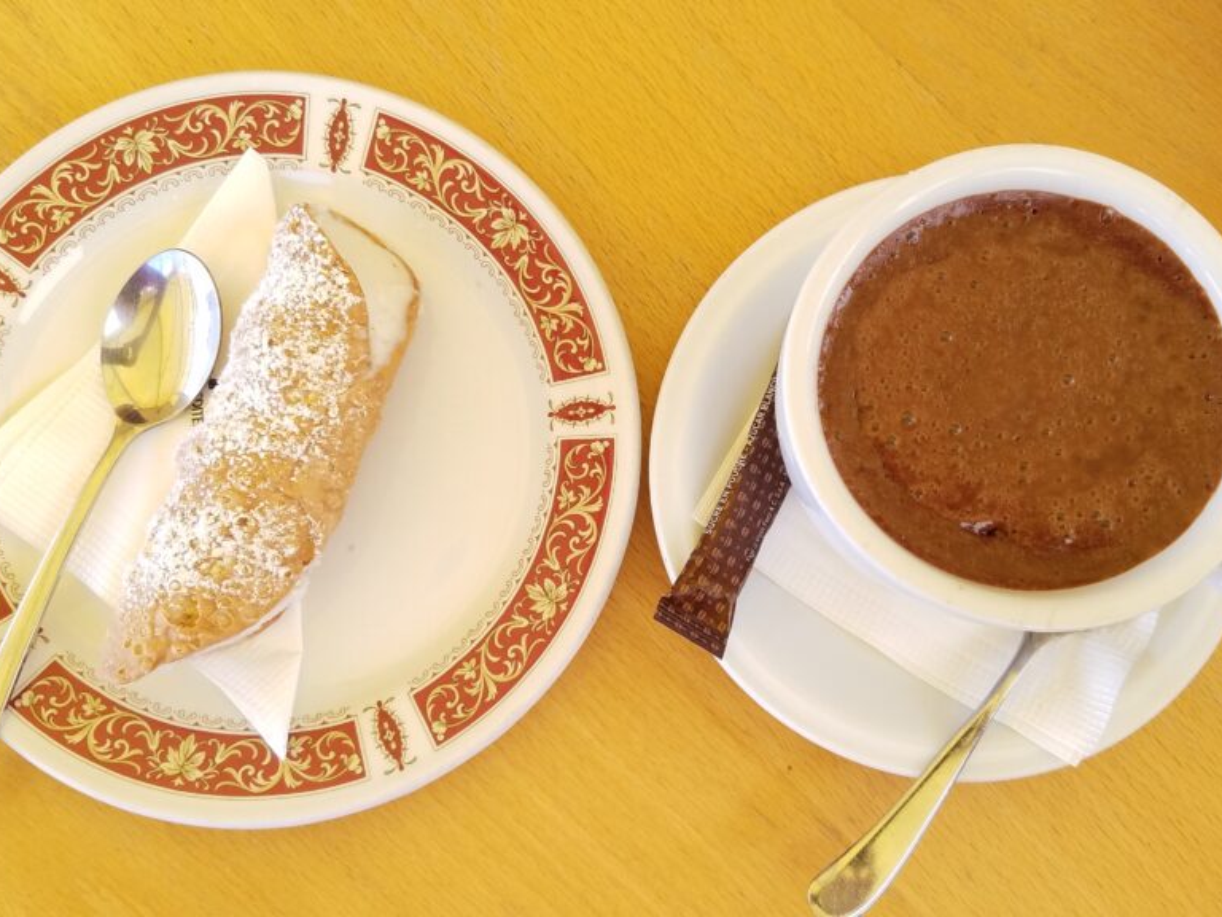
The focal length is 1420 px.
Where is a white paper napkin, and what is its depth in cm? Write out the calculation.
Location: (953, 642)
Opposite edges: (694, 515), (1114, 706)
Apparent size = √((1114 - 694)² + (706 - 515)²) = 461 px
Physical size ≈ 11.7 cm
Distance = focal length × physical size / apparent size = 1420 × 11.7 / 461 = 36.0 cm
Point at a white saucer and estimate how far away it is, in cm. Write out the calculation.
Location: (782, 624)
Opposite edges: (680, 344), (1027, 776)
Apparent size = √((1027 - 680)² + (776 - 344)²) = 554 px
Physical size ≈ 14.2 cm
Distance = focal length × physical size / apparent size = 1420 × 14.2 / 554 = 36.4 cm
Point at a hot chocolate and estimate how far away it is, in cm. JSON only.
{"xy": [1028, 390], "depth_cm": 31.1}
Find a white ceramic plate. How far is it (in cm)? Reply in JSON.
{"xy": [424, 505], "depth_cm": 38.7}
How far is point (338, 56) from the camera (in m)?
0.403
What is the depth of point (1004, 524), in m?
0.313
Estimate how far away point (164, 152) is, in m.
0.386
